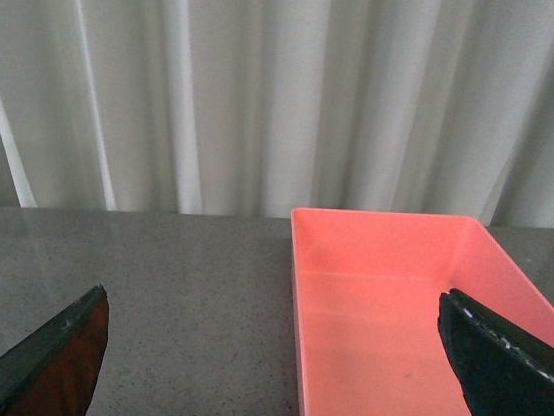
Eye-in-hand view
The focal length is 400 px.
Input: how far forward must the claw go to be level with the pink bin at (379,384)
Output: About 0.191 metres
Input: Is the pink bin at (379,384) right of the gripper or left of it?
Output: Right
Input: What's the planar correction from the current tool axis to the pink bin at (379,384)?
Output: 0.143 metres to the right / 0.294 metres down
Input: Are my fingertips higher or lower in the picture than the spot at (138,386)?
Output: Higher
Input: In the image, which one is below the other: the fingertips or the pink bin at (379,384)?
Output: The pink bin at (379,384)
